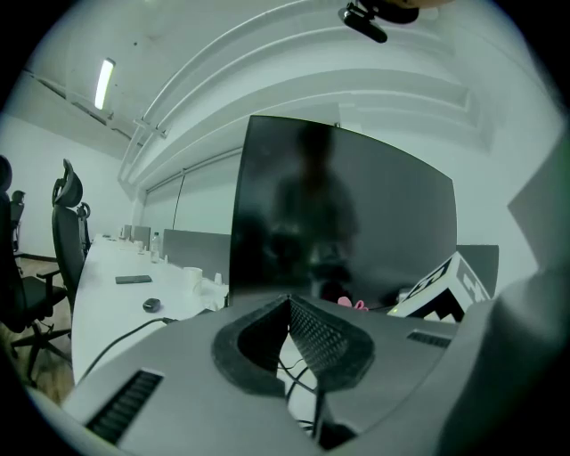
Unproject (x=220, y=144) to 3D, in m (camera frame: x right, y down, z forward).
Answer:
(-0.586, -0.762, 1.018)

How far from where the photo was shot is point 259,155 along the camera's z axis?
0.20 m

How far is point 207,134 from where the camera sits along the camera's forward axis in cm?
100.8

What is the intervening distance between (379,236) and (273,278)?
0.667 feet

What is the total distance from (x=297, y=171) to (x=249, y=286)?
0.20 m

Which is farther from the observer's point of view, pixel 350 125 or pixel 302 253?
pixel 350 125

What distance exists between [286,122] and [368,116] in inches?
26.16

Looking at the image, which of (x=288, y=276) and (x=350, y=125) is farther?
(x=350, y=125)

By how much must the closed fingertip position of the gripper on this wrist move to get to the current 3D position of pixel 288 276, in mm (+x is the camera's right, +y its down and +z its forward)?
(-4, 21, 94)

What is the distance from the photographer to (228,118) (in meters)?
0.91

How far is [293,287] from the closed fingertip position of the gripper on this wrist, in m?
0.10

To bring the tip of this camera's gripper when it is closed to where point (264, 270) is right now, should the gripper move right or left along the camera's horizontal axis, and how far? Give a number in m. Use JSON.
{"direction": "left", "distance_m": 0.041}

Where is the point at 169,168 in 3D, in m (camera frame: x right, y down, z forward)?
(-1.575, -0.825, 1.393)

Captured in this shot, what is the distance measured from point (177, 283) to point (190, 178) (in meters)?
1.36

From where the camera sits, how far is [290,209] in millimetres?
206

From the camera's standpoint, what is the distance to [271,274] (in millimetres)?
202

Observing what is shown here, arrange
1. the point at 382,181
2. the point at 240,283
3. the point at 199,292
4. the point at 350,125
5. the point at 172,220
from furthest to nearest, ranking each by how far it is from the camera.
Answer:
the point at 172,220
the point at 350,125
the point at 199,292
the point at 382,181
the point at 240,283

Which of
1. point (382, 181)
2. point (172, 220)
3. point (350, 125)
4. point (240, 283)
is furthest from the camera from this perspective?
point (172, 220)

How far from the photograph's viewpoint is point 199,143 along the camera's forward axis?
1018mm

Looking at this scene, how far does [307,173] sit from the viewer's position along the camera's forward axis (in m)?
0.21

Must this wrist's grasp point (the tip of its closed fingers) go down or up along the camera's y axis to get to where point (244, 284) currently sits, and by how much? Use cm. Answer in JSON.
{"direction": "down", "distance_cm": 3.3}

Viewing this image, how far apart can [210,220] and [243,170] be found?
1058 mm

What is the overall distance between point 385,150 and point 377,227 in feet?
0.57

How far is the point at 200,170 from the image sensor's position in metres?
1.27

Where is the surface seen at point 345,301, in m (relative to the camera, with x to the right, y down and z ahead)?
(0.100, 0.121, 0.199)

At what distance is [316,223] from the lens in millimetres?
209

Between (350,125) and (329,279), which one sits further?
(350,125)
